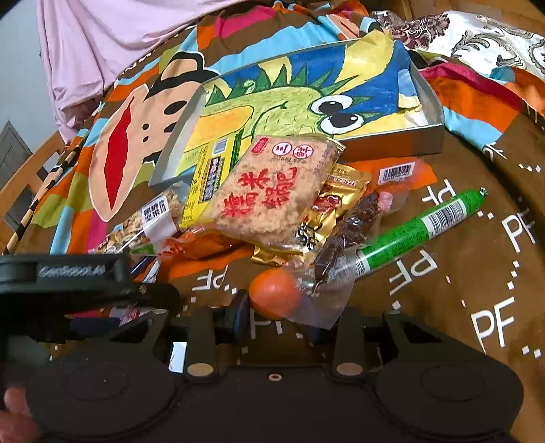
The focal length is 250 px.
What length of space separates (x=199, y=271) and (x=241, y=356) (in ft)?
0.307

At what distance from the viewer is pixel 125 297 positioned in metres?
0.123

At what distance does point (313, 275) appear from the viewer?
0.131 m

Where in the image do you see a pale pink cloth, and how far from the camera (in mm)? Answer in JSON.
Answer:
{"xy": [102, 51], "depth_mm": 527}

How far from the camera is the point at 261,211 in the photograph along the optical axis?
0.556 feet

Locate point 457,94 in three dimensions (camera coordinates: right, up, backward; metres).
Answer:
(0.196, 0.152, -0.191)

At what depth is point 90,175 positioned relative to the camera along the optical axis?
375mm

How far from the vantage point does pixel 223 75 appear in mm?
395

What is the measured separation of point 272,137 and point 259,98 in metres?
0.198

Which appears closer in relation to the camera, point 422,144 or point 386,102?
point 422,144

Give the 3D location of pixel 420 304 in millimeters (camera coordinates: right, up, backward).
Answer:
(78, -37, -119)

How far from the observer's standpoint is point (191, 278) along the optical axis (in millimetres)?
210

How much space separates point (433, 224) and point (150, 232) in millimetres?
251

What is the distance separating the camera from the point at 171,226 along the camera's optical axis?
9.92 inches

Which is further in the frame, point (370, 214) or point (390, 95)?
point (390, 95)

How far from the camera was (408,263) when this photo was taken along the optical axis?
138 mm

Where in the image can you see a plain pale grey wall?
[17,68]

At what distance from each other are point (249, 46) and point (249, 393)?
0.539 meters

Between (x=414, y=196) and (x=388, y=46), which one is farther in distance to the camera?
(x=388, y=46)
